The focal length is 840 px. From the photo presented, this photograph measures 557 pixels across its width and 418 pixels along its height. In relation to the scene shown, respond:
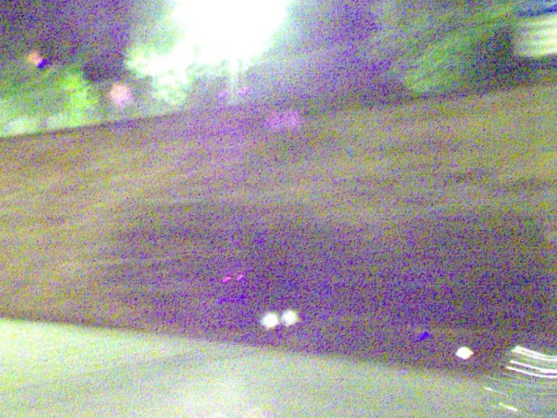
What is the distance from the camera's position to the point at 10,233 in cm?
1094

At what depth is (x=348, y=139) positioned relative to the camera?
845 centimetres

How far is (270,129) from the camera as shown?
889 centimetres

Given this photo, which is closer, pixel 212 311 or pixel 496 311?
pixel 496 311

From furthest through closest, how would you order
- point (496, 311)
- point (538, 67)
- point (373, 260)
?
point (538, 67)
point (373, 260)
point (496, 311)

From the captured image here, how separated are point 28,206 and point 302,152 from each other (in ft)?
13.5

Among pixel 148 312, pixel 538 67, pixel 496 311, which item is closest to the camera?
pixel 496 311

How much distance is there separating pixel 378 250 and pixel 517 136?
164 cm

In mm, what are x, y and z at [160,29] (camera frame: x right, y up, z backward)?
(-2671, 3906, -18557)

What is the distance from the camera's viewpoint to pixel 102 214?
10.1 m

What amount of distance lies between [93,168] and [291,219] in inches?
116

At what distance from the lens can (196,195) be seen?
30.9ft

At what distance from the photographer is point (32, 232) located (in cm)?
1072

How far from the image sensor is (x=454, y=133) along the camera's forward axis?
25.9 ft

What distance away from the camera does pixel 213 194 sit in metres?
9.28

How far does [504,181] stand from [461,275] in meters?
0.91

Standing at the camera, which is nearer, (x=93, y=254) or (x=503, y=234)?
(x=503, y=234)

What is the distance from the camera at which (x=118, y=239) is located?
9.95 meters

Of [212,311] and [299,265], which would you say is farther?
[212,311]

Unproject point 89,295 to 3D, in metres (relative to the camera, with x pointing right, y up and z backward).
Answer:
(-2.35, -1.04, -10.26)

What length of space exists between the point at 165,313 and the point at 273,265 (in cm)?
158

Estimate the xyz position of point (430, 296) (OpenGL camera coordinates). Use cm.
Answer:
(139, -79, -784)

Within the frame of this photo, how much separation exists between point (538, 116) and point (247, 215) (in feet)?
10.3
